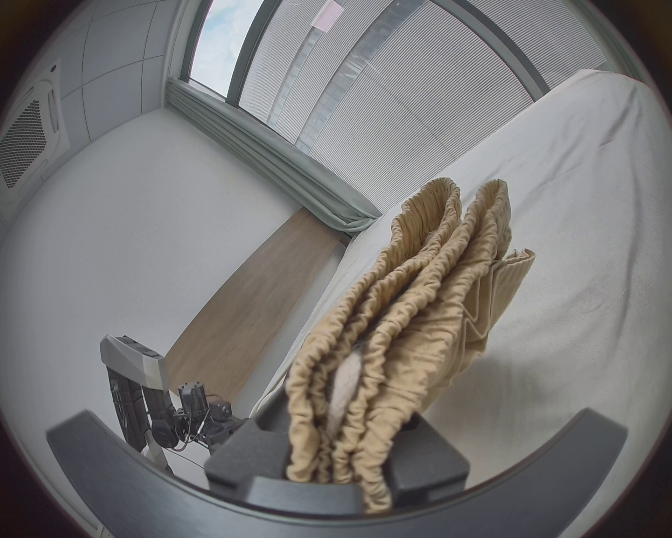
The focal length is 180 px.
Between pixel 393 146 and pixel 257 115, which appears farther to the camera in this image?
pixel 257 115

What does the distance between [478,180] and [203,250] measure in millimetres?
1349

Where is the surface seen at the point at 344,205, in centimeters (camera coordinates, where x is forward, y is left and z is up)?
(127.7, -6.9, 46.5)

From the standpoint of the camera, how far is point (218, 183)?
3.719 ft

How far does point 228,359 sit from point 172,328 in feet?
1.08

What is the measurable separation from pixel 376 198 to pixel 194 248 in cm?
124.9

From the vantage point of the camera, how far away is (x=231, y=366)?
0.74m

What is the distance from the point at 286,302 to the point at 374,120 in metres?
1.23

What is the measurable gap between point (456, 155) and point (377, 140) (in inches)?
19.50

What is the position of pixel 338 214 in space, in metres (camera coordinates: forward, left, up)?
(1.303, -0.023, 0.406)

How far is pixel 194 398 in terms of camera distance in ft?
0.80

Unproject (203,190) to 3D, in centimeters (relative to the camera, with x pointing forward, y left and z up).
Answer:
(104.7, 93.7, 55.7)

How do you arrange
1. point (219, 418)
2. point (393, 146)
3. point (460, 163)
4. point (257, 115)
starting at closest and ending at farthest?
point (219, 418) → point (460, 163) → point (393, 146) → point (257, 115)

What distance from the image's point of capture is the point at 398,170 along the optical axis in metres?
1.07

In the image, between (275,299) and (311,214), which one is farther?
(311,214)

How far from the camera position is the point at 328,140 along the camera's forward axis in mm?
1112

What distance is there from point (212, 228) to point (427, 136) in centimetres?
142.8

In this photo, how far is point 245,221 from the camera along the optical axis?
1.13 meters

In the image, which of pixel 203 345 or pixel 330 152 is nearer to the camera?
pixel 203 345

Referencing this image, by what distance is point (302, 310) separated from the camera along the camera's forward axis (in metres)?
1.07

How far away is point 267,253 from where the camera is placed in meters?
1.09

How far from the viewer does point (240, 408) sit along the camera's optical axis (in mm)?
681

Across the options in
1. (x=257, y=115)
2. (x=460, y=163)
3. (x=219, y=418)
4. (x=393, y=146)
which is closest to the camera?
(x=219, y=418)
